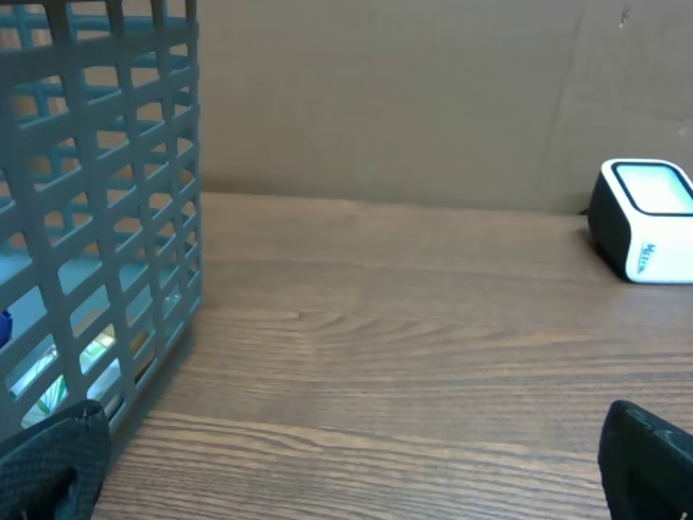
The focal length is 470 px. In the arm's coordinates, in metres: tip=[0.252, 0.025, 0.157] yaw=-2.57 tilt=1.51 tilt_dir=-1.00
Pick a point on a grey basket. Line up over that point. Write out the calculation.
Grey basket: at (6, 146)
Spot straight below the gripper: below the picture
Offset right in the picture ≈ -0.111 m
Offset up in the picture ≈ 0.084 m
Picture right, in the arm's axes = (cos(yaw), sin(yaw)) = (cos(-2.57), sin(-2.57)) = (-0.841, -0.541)
Picture up, in the arm's axes = (-sin(yaw), cos(yaw)) = (0.541, -0.841)
Move = offset right · picture right + offset up · picture up = -0.111 · (-0.841, -0.541) + 0.084 · (0.541, -0.841) = (0.139, -0.011) m
New position = tip + move = (0.252, 0.025) + (0.139, -0.011) = (0.391, 0.014) m
Length of the move = √(0.139² + (-0.011)²) = 0.139 m
Lined up before the move (within 0.02 m)? 0.139 ≥ 0.02, so no
